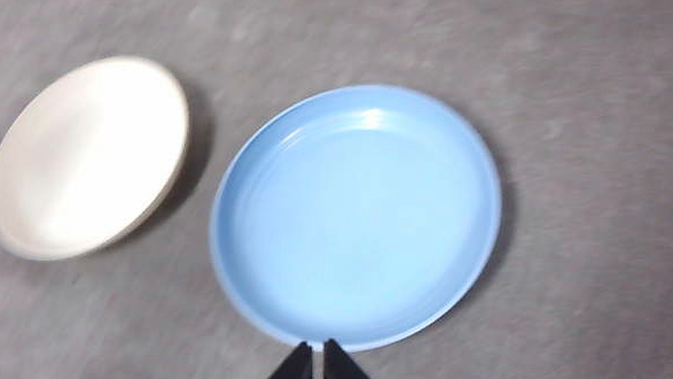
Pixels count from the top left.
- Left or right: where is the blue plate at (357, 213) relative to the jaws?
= right
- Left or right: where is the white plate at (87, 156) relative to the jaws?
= left
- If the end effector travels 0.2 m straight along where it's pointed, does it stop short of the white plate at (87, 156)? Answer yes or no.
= yes
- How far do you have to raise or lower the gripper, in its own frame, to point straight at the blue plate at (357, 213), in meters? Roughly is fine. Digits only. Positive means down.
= 0.05
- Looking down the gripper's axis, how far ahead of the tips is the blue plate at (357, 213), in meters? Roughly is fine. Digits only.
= 0.25
